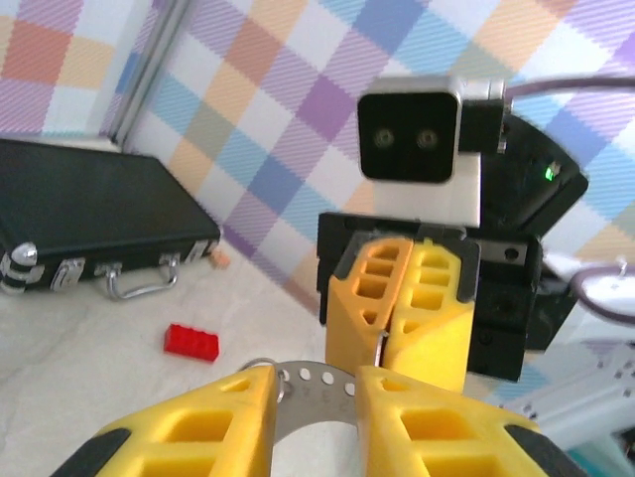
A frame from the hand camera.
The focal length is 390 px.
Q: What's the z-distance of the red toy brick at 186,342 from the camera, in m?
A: approximately 0.463 m
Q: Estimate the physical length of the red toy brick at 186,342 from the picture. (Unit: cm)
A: approximately 6.7 cm
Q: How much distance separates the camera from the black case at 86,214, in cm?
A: approximately 46.2 cm
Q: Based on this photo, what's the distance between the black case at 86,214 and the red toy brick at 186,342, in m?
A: approximately 0.193 m
